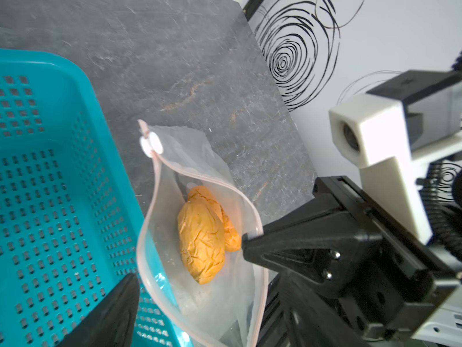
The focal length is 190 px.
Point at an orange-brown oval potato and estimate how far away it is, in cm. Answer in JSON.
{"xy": [199, 223], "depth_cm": 22.1}
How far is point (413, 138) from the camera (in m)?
0.101
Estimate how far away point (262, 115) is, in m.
0.541
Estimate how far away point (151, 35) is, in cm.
40.8
